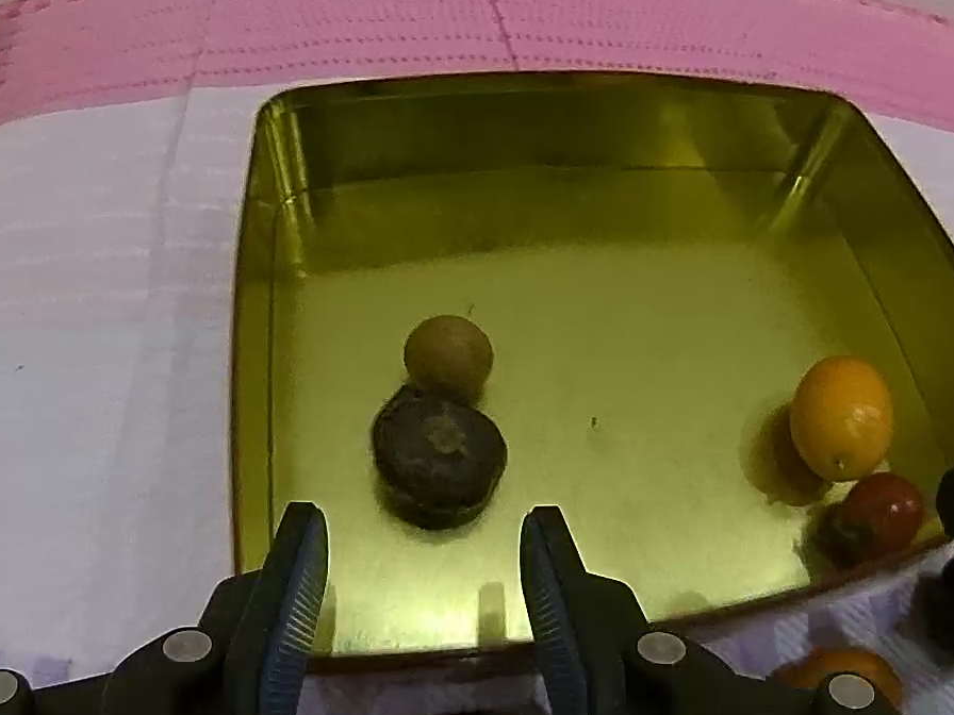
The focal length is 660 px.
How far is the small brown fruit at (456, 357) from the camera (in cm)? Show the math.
Actual size ≈ 2.6 cm
Endpoints: (407, 339), (491, 370)
Size in pixels = √((491 − 407)² + (370 − 339)²) = 90 px
Depth = focal length × actual size ÷ size in pixels = 660 × 2.6 ÷ 90 = 19.1 cm
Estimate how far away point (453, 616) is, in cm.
16.6
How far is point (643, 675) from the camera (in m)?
0.072
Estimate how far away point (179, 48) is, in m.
0.307
